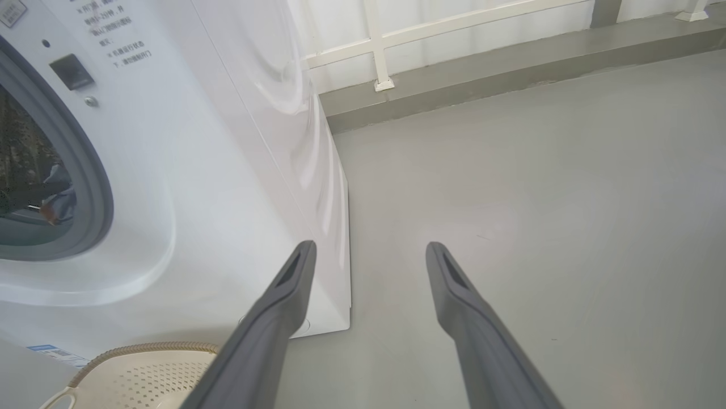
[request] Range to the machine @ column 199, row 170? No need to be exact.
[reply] Maybe 246 mm.
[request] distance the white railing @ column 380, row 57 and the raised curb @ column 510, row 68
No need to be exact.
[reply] Roughly 459 mm.
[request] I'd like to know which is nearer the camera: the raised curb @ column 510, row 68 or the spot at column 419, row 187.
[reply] The spot at column 419, row 187 is the nearer one.
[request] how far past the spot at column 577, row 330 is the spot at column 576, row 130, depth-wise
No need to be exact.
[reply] Roughly 332 mm.
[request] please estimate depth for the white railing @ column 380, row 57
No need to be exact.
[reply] The depth is 1015 mm.
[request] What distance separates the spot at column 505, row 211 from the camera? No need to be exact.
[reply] Maybe 615 mm.
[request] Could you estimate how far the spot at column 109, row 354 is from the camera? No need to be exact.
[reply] About 420 mm from the camera.
